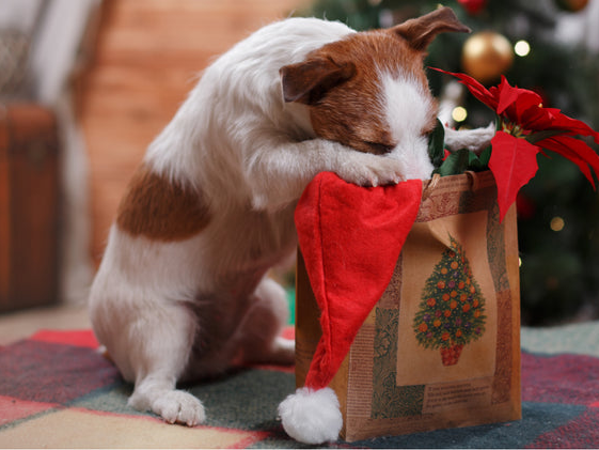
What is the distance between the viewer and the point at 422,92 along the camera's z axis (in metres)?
1.26

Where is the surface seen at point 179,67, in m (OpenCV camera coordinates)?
(-0.48, -0.63, 3.48)

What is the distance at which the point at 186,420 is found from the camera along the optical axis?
1.31 m

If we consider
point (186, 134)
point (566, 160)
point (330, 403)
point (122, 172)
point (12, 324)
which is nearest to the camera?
point (330, 403)

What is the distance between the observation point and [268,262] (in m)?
1.48

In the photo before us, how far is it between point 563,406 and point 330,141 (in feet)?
1.91

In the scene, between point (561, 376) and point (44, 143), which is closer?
point (561, 376)

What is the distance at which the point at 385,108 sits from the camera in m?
1.19

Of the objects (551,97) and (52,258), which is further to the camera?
(52,258)

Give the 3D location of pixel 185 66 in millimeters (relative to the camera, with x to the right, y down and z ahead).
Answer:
(-456, -635, 3478)

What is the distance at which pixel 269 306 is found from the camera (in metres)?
1.62

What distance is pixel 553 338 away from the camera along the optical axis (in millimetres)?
1804

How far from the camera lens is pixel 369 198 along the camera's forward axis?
116 centimetres

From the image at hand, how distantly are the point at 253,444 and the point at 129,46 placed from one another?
2594mm

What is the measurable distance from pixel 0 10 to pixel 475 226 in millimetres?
2622

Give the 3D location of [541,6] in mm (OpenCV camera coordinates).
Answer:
(747, -673, 2578)

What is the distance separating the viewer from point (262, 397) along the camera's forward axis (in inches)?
58.0

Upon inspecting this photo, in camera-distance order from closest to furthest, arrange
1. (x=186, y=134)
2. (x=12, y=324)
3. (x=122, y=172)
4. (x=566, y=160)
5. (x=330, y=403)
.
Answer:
(x=330, y=403) < (x=186, y=134) < (x=566, y=160) < (x=12, y=324) < (x=122, y=172)

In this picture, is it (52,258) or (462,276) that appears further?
(52,258)

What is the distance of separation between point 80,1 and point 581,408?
8.80 ft

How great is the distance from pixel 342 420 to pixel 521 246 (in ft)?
5.13

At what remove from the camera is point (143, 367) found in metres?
1.44

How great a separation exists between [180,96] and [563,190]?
1.66 metres
